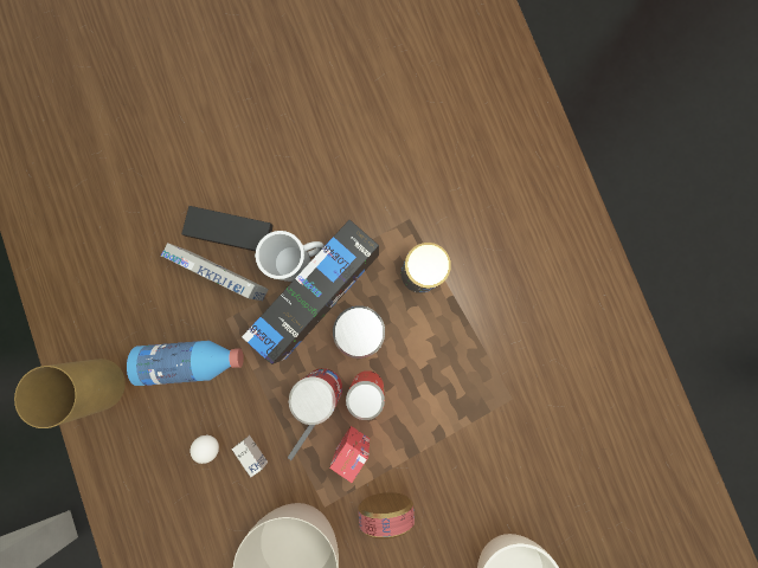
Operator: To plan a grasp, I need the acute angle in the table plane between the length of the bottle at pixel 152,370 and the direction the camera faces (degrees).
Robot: 85°
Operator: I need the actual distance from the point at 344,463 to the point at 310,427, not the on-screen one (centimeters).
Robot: 9.3 centimetres
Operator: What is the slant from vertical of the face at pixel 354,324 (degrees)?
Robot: 90°
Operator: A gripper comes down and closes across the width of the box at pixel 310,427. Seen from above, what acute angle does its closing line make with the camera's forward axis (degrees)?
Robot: 56°
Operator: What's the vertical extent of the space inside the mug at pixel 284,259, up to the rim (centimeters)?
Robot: 9.1 centimetres
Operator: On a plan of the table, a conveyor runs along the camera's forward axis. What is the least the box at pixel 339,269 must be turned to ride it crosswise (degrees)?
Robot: 48°
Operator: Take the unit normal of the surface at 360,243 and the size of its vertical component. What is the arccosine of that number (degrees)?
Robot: 0°
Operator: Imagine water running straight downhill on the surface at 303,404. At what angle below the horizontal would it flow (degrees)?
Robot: 0°
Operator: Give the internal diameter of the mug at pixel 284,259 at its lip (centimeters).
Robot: 6.3 centimetres
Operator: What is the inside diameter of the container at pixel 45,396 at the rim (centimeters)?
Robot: 8.3 centimetres
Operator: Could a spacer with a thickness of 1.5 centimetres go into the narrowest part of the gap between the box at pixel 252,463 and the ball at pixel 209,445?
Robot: yes
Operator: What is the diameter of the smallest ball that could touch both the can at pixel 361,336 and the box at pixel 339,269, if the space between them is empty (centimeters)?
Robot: 1.9 centimetres
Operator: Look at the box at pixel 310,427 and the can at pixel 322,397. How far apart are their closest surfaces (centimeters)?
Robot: 1.6 centimetres
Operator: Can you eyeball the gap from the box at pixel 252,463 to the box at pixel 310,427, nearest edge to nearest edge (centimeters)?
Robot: 4.3 centimetres
